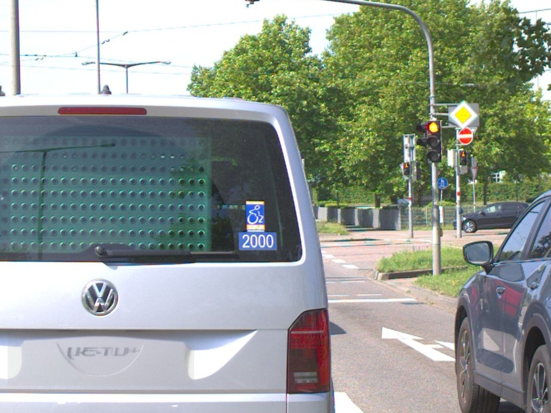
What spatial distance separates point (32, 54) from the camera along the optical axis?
31494 mm

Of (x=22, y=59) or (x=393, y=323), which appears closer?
(x=393, y=323)

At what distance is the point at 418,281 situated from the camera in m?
34.3

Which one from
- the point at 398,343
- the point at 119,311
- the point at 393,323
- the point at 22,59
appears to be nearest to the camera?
the point at 119,311

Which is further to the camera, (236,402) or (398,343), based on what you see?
(398,343)

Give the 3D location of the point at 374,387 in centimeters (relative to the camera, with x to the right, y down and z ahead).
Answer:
(83, 152, 1473)

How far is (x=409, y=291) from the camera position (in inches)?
1227

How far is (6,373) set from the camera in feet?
21.0

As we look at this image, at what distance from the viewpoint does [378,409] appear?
1304 centimetres

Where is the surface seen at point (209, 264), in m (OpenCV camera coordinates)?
(-0.24, 0.21, 6.46)

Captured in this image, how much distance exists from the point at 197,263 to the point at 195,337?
0.90ft

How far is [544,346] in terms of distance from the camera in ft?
32.6

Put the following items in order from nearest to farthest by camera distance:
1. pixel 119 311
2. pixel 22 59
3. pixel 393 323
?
1. pixel 119 311
2. pixel 393 323
3. pixel 22 59

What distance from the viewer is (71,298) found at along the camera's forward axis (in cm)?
674

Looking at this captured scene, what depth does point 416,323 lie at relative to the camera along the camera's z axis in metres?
23.1

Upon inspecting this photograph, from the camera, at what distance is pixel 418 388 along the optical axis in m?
14.8

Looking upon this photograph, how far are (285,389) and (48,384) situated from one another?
0.87 m

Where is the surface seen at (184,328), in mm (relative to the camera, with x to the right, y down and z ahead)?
(-351, 466, 6707)

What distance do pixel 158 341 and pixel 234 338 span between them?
15.6 inches

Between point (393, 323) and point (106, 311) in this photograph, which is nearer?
point (106, 311)

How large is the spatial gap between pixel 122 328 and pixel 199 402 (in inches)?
17.5

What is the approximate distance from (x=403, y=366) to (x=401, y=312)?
8443 millimetres

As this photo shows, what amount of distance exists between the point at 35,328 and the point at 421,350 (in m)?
12.6
